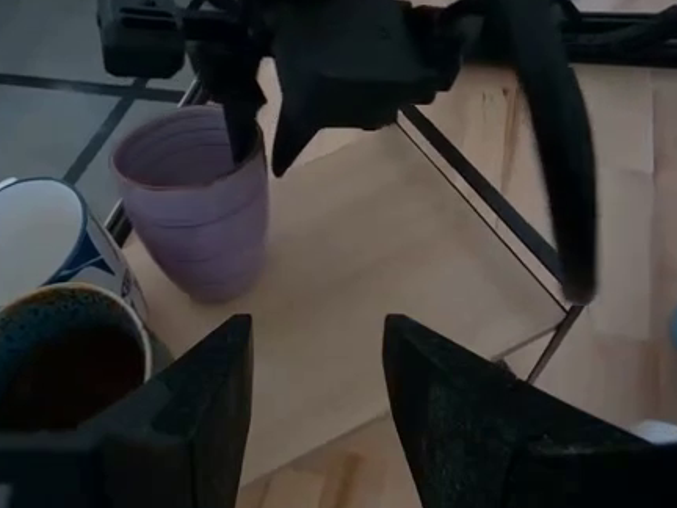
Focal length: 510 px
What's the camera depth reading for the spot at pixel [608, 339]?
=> ~45.5 centimetres
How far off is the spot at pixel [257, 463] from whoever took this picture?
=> ~27.7 centimetres
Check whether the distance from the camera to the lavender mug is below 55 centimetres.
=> yes
